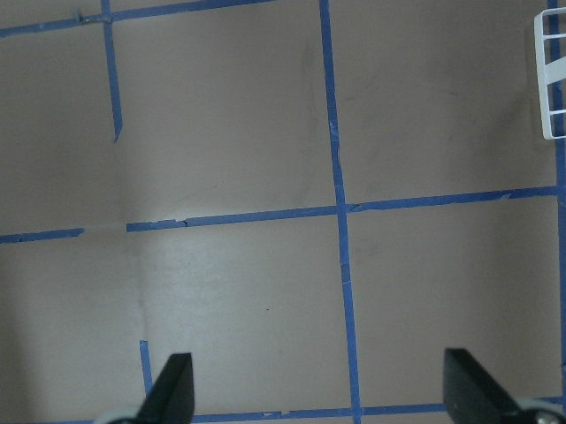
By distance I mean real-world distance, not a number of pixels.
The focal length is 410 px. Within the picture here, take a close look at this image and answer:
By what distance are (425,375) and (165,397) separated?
43.2 centimetres

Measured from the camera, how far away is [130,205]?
482mm

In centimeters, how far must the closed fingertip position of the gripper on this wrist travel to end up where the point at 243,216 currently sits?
32.3

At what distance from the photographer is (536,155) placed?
44.5 cm

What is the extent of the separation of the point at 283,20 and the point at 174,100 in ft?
0.49

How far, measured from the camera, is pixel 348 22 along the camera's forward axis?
44.6 centimetres

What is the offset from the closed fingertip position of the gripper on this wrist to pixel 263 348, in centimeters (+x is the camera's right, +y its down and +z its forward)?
(-3.6, 10.4, 32.6)

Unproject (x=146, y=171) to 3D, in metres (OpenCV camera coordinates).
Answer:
(-0.160, -0.047, 0.477)

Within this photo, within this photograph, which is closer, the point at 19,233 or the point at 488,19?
the point at 488,19

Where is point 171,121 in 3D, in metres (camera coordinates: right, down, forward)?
(-0.130, -0.104, 0.469)

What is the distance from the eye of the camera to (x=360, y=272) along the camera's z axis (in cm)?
47.0

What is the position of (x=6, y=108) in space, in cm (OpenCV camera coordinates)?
(-32.8, -12.3, 48.2)

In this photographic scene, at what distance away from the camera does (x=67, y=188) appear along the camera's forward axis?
1.592ft

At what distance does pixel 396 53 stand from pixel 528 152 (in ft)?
0.59

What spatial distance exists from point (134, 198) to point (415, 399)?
15.86 inches

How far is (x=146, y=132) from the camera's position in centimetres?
47.3

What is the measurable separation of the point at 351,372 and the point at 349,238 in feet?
0.52

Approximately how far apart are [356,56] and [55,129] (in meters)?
0.36

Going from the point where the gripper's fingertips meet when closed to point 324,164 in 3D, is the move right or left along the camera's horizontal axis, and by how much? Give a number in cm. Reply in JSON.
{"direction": "right", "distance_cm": 3.2}

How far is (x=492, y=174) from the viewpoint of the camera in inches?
17.71

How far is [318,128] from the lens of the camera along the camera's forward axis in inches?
18.06

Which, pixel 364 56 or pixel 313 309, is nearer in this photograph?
pixel 364 56

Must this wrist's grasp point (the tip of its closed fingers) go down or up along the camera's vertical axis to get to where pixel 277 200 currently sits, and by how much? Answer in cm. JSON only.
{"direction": "up", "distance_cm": 7.0}

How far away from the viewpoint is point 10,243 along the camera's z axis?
19.56 inches
